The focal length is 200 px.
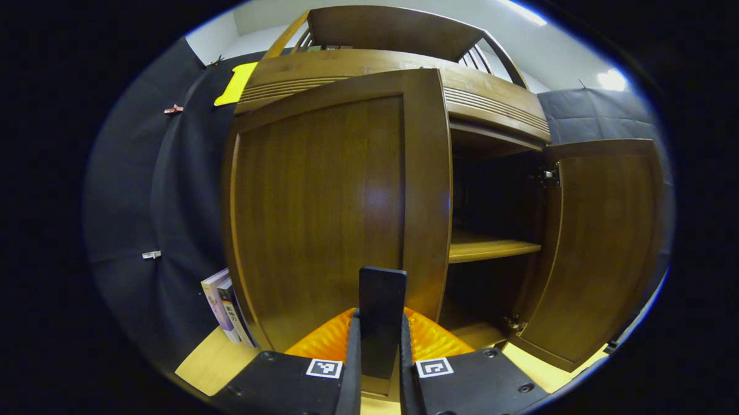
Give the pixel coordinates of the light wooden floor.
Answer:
(212, 363)

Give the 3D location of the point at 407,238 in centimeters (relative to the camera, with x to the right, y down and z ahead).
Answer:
(2.9, 2.7, 14.9)

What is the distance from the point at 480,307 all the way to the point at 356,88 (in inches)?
26.24

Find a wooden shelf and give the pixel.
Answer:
(486, 247)

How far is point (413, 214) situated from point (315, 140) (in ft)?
0.376

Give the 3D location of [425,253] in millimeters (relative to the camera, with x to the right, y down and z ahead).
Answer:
(43, 40, 144)

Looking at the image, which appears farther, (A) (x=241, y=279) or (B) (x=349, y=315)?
(A) (x=241, y=279)

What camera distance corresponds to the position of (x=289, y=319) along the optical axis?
0.199 metres

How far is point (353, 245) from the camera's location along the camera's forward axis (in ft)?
0.544

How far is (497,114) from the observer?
0.745ft

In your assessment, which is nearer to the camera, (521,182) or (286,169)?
(286,169)

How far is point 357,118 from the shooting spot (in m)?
0.156

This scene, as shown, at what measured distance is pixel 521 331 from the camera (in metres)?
0.262

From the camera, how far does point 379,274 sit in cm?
11.3

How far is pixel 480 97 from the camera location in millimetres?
228

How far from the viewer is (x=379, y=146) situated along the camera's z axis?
6.08 inches

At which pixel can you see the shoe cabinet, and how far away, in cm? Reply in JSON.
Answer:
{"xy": [476, 102], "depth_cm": 22.6}

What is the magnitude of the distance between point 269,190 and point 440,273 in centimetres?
18.5

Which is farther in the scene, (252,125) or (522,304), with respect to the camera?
(522,304)

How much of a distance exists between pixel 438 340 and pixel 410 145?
0.492 feet
